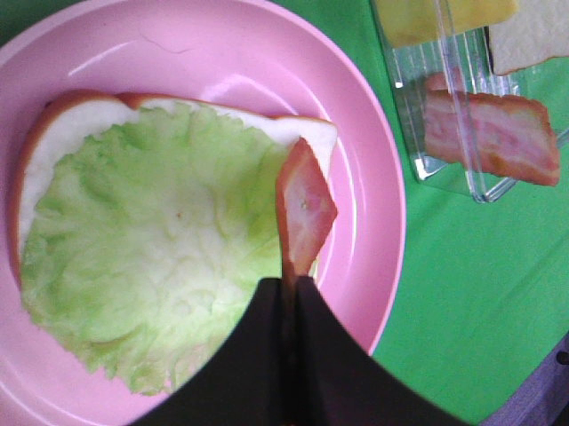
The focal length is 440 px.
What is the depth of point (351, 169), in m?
0.23
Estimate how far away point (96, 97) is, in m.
0.15
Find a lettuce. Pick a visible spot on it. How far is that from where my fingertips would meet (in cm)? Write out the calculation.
Where the fingertips would meet: at (282, 308), depth ≈ 12.1 cm
Lettuce: at (153, 240), depth ≈ 16.4 cm
Ahead = object depth - fingertip depth = 16.4 - 12.1 = 4.3 cm
Right of the fingertips ≈ -4.8 cm
Down from the fingertips ≈ -1.4 cm
Straight-line distance = √(ahead² + right² + down²) = √(4.3² + (-4.8)² + (-1.4)²) = 6.6 cm
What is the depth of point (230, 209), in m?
0.18
